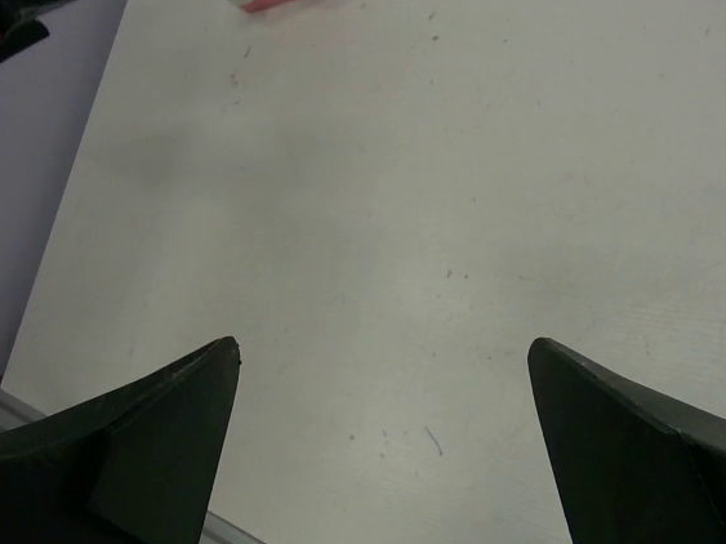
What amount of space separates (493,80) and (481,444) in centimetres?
30.2

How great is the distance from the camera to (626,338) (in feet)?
1.10

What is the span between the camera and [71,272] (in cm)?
71.0

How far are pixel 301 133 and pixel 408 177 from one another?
0.484ft

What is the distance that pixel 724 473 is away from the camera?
61mm

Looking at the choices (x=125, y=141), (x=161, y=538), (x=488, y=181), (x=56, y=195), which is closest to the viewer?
(x=161, y=538)

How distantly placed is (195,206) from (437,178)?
0.31 meters

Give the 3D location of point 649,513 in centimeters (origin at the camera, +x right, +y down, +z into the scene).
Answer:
(4.7, 4.0, 7.9)

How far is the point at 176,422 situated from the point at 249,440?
40.4 cm

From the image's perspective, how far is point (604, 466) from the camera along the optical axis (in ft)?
0.31

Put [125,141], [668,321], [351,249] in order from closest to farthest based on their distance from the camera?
[668,321]
[351,249]
[125,141]

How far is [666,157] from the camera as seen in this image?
0.35 metres

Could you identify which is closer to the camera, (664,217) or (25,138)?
(664,217)

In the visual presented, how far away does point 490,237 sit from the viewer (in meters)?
0.40

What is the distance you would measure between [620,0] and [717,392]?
0.30 metres

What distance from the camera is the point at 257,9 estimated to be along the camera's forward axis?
0.63m

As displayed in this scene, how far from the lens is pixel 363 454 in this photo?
418 mm

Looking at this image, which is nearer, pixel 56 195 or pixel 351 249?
pixel 351 249

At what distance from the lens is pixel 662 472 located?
0.07 meters

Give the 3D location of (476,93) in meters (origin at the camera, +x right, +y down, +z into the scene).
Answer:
(0.099, -0.156, 0.442)

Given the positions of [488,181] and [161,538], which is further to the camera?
[488,181]

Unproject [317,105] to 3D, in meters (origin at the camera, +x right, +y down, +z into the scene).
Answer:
(-0.047, -0.175, 0.539)

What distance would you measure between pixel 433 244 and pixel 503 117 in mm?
121
